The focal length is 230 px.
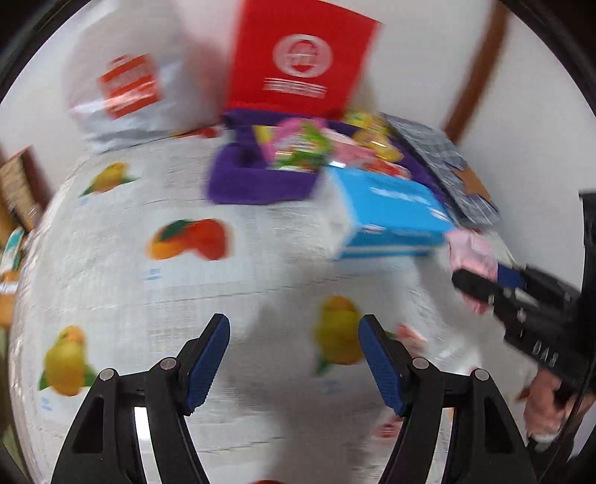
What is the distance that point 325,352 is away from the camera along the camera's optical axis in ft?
0.551

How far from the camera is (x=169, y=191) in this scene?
232 millimetres

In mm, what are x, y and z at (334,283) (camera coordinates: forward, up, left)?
(211, -23, -38)

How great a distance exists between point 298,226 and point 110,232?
0.208 meters

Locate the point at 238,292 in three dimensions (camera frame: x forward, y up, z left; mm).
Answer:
(185, -28, 46)

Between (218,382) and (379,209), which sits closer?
(218,382)

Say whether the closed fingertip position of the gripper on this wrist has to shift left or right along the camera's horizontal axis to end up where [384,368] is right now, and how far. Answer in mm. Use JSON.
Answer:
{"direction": "right", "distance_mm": 36}

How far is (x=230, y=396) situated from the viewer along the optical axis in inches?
5.26

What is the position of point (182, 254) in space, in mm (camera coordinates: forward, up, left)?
(191, 4, 101)

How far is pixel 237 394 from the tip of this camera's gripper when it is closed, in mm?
72

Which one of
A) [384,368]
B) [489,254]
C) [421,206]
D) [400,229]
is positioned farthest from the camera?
[421,206]

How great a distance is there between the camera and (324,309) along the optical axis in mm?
193

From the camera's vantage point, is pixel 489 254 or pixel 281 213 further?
pixel 281 213

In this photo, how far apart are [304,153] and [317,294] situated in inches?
5.76

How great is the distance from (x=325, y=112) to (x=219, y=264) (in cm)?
35.5

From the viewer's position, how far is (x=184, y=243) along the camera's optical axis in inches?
7.79

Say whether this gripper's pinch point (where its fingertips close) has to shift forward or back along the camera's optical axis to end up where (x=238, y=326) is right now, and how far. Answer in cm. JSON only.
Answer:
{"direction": "forward", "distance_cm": 3.7}

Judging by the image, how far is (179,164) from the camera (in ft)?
0.868

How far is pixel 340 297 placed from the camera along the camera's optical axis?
204 mm

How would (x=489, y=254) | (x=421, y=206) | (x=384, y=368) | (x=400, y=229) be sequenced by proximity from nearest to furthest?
(x=384, y=368) → (x=489, y=254) → (x=400, y=229) → (x=421, y=206)

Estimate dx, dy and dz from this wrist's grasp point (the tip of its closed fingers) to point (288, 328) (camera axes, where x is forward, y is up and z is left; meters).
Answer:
(0.045, -0.021, 0.004)

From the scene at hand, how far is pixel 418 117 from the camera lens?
53.2 centimetres

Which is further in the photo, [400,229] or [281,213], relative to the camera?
[281,213]

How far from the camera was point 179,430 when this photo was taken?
43 millimetres

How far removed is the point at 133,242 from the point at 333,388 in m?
0.221

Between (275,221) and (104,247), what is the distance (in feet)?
0.614
